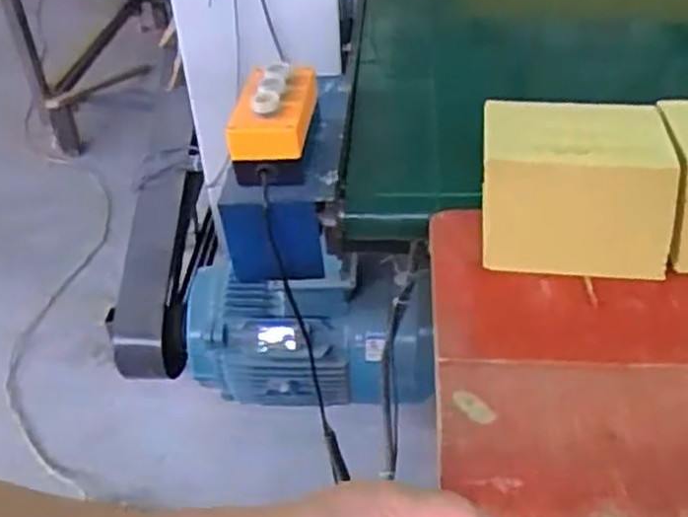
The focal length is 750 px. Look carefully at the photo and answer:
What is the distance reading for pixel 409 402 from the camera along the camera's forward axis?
4.612ft

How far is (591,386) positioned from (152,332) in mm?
1035

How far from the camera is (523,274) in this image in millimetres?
696

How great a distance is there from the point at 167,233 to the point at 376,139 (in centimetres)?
66.6

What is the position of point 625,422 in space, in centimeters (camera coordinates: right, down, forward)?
(21.0, 12.2, 54.7)

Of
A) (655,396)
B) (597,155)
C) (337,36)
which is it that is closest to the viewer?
(655,396)

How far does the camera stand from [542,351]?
23.98 inches

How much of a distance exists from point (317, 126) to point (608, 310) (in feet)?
1.297

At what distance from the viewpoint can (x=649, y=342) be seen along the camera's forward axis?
0.605m

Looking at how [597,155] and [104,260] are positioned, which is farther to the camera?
[104,260]

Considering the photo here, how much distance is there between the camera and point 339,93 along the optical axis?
92.8 cm

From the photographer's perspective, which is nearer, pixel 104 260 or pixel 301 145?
pixel 301 145

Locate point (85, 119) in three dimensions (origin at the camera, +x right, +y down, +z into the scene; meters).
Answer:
(-0.785, -0.419, 2.368)

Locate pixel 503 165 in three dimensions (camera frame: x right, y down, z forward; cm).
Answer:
(13.6, -7.9, 64.5)

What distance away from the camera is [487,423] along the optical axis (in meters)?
0.550

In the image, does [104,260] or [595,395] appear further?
[104,260]

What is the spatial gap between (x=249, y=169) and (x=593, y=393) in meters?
0.404

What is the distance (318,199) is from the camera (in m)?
0.775

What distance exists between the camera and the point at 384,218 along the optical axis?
819 mm

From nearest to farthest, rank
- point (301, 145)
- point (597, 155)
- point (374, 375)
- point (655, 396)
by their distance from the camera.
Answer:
1. point (655, 396)
2. point (597, 155)
3. point (301, 145)
4. point (374, 375)

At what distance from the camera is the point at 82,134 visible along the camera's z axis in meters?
2.378

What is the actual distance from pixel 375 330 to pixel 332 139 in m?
0.530

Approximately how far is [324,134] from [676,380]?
466 mm
